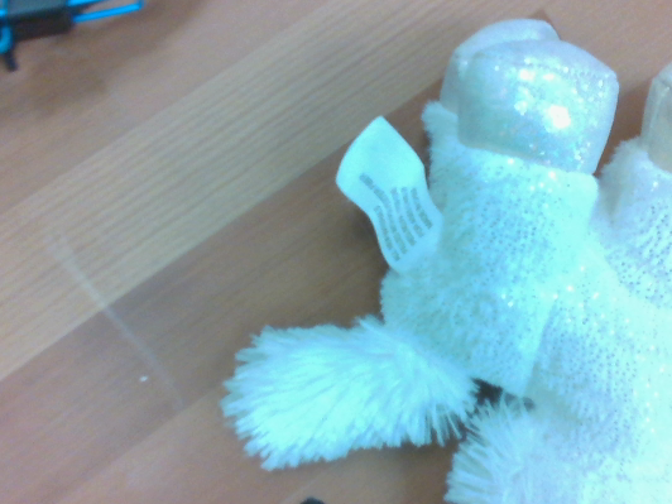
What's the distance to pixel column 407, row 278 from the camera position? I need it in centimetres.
About 27.3 centimetres.
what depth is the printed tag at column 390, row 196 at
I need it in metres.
The camera is 0.269 metres from the printed tag at column 390, row 196.
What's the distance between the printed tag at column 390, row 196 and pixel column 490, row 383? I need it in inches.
About 3.0 inches.
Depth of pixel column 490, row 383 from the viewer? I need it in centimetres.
Estimated at 27.2 centimetres.
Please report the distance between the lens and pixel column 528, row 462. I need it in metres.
Its depth is about 0.264 metres.
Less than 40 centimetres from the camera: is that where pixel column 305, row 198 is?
Yep.
